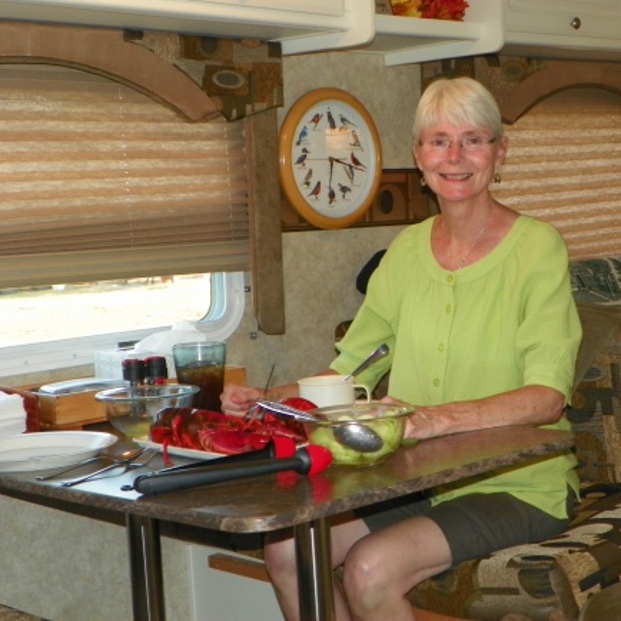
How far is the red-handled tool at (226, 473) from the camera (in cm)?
186.8
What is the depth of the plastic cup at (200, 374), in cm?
268.4
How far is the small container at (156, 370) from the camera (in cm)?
267.6
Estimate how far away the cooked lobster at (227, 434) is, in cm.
215.6
